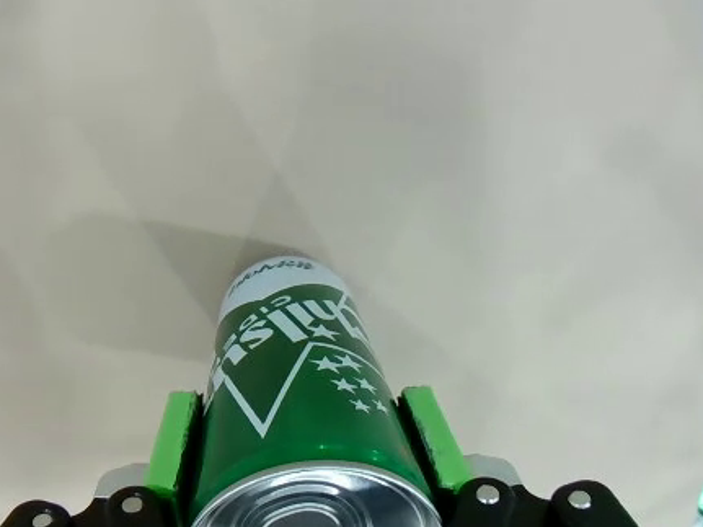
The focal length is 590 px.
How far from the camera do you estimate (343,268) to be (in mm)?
231

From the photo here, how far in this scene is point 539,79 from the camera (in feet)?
0.738

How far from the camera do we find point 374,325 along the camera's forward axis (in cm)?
24.2

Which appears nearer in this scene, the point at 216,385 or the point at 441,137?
the point at 216,385

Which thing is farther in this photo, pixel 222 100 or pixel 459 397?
pixel 459 397

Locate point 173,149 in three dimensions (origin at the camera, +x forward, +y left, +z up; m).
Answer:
(0.204, 0.064, 0.041)

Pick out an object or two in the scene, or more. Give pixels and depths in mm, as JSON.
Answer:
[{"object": "can", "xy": [282, 348], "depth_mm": 139}]

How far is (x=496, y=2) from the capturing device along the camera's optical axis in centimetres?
21.2

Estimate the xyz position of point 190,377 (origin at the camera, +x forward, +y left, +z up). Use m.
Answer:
(0.232, 0.065, -0.047)

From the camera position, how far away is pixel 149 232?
211mm

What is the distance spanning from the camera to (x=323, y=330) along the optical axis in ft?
0.491

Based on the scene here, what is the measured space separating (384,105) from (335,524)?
15.6cm

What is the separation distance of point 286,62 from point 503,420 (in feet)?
0.617

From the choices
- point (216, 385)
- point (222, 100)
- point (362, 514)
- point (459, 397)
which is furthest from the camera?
point (459, 397)

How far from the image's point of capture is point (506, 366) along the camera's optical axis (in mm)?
262

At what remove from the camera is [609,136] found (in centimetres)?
23.9

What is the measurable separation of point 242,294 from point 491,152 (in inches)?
4.51

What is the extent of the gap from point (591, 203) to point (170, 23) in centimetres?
18.8
